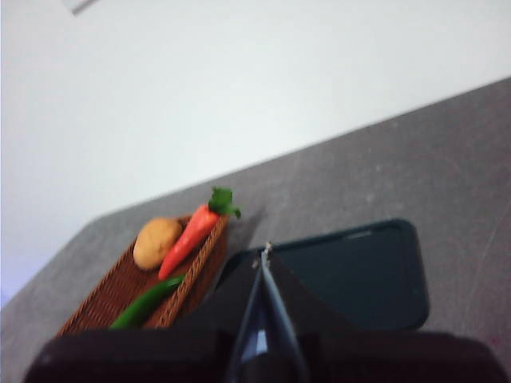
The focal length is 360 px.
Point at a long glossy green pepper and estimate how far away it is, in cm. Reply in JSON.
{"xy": [137, 313], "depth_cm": 48.0}
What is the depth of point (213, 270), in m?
0.514
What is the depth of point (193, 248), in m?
0.542
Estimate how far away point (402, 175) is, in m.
0.536
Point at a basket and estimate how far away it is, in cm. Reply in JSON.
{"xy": [124, 282], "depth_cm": 56.1}
